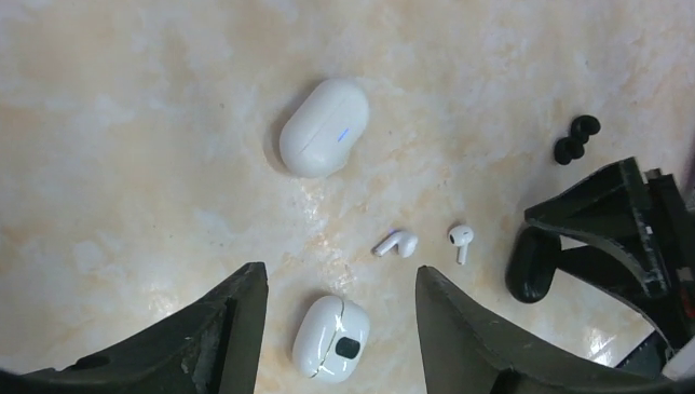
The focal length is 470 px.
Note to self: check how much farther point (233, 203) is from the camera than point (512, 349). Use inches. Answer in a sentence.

From the viewpoint, point (233, 203) is farther than point (512, 349) by approximately 7.6 inches.

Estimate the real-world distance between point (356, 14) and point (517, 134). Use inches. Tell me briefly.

Point (356, 14) and point (517, 134) are 6.6 inches apart.

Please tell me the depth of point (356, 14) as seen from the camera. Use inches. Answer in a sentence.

As far as I can tell, point (356, 14) is 12.1 inches from the camera.

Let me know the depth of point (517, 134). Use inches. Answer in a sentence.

From where the picture was taken, point (517, 134) is about 15.2 inches away.

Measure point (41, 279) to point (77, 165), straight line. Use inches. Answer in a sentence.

The vector from point (41, 279) to point (77, 165) has a length of 2.4 inches.

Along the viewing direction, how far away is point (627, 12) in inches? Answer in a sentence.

The estimated depth of point (627, 12) from the camera is 17.7 inches.

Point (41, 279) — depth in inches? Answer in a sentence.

Seen from the camera, point (41, 279) lies at a depth of 9.0 inches.

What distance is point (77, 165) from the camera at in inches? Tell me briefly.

The camera depth at point (77, 165) is 9.2 inches.

